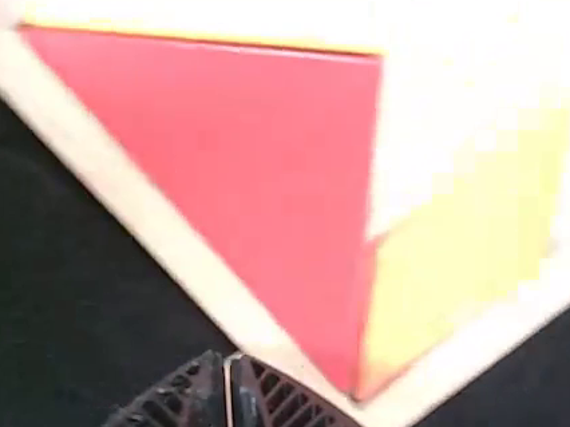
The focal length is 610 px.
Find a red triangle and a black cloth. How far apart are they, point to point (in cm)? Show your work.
Red triangle: at (250, 134), depth ≈ 12.0 cm
Black cloth: at (16, 317), depth ≈ 13.4 cm
Gap in the image plane ≈ 6.4 cm
Depth gap = 13.4 - 12.0 = 1.4 cm
Straight-line distance = √(gap in the image plane² + depth gap²) = √(6.4² + 1.4²) = 6.6 cm
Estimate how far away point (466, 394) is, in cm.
13.9
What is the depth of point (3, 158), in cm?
12.5
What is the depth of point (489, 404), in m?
0.14
